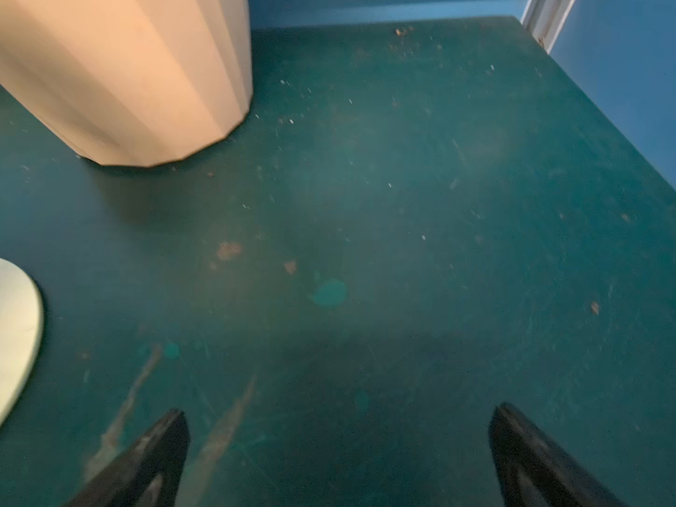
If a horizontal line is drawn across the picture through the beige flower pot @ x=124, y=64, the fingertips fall below it.
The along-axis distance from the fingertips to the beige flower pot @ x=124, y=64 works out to 13.6 cm.
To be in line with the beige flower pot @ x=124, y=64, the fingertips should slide 12.0 cm left.
